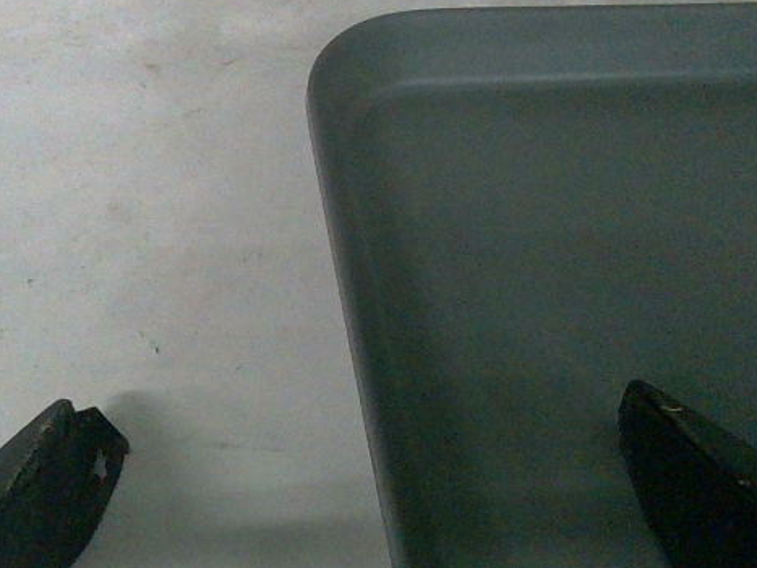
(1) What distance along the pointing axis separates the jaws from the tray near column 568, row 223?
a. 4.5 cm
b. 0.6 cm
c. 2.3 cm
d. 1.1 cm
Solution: a. 4.5 cm
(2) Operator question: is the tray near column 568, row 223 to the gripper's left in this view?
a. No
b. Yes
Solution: a. No
